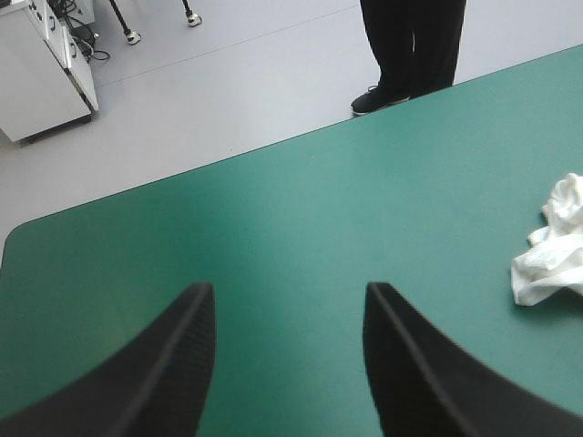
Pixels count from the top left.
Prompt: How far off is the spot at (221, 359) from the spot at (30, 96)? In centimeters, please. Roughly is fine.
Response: Approximately 194 centimeters

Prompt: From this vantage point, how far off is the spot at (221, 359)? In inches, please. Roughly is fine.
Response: Approximately 22 inches

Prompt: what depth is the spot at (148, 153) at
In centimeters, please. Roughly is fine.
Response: Approximately 200 centimeters

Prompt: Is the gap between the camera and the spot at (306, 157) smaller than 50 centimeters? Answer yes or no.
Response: No

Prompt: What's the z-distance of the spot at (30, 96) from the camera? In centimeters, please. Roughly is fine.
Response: Approximately 203 centimeters

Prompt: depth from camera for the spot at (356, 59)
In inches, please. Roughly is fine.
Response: Approximately 85 inches

